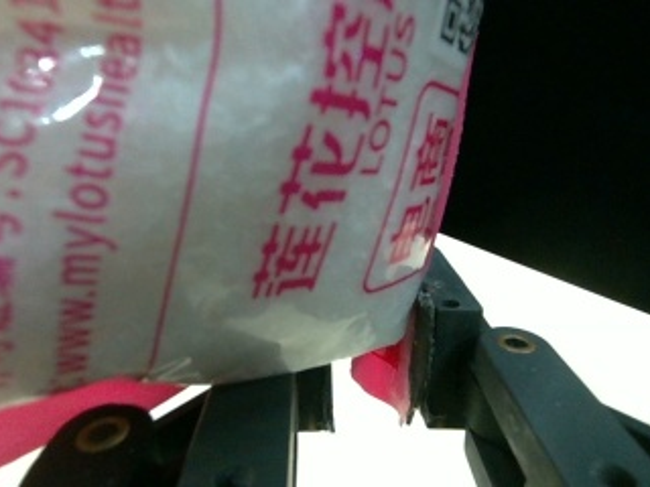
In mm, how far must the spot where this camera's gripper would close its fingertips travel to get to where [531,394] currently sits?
56

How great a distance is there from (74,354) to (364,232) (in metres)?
0.039

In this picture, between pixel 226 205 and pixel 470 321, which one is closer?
pixel 226 205

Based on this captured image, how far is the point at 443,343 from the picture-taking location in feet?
0.251

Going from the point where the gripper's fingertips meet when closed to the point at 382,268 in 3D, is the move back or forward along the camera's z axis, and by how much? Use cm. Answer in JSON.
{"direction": "back", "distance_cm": 4.7}

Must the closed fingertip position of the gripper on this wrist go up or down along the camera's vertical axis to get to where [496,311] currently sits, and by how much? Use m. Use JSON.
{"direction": "down", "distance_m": 0.036}

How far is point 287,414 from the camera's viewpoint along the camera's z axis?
0.195 ft

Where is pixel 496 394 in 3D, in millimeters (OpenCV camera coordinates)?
(26, 23, 66)

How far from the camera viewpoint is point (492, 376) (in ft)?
0.223

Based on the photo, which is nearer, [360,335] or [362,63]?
[362,63]

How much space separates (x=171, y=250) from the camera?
4.9 cm

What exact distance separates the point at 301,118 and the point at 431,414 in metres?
0.060

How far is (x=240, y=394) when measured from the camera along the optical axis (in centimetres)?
6.3

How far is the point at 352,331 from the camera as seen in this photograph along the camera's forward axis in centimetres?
7.0

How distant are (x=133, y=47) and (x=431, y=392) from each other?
0.070 meters

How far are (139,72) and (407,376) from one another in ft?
0.226

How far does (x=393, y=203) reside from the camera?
0.200 feet

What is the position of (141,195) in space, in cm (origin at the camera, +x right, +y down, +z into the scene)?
(-1.9, -0.5, 4.5)

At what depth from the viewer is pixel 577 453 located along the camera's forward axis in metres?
0.051

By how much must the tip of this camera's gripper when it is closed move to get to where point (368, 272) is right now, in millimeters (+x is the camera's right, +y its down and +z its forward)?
(-4, -2, -48)

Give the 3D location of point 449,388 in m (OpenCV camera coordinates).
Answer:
(0.023, 0.026, 0.079)

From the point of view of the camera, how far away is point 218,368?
6.1 centimetres

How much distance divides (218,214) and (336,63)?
21mm
